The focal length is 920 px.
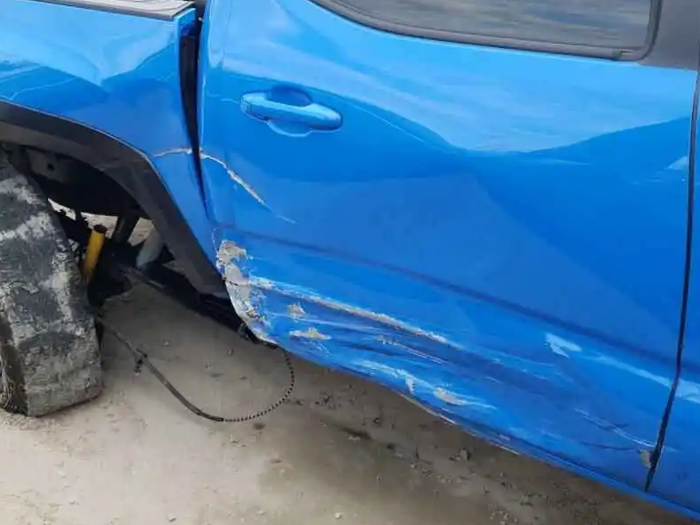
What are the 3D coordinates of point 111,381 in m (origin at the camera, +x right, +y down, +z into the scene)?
(-0.82, 0.41, 3.17)

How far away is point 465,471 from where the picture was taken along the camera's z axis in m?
2.76

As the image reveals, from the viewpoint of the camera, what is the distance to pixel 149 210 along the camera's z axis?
2424mm

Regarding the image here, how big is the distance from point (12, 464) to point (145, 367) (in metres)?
0.61

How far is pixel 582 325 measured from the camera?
67.4 inches

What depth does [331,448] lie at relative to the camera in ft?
9.39

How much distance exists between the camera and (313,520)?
2554 millimetres

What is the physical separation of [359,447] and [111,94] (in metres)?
1.31

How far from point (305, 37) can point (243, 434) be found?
1.43 meters

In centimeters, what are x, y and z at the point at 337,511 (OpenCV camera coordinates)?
(-4, 68, 259)

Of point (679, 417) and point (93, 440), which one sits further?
point (93, 440)

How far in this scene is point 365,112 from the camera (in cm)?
183

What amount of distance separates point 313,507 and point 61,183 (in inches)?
54.5

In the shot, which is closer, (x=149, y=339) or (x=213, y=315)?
(x=213, y=315)

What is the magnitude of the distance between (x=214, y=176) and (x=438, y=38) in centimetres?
68

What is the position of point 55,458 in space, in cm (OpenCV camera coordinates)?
(-89, 59, 280)

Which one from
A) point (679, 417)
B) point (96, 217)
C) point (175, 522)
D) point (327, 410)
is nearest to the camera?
point (679, 417)

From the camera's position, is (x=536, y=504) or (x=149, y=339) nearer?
(x=536, y=504)

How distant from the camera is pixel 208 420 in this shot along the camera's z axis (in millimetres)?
2982

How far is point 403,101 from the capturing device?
1785 mm

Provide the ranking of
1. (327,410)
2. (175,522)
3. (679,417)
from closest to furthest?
(679,417), (175,522), (327,410)

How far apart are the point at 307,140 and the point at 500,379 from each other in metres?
0.63

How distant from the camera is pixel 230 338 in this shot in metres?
3.47
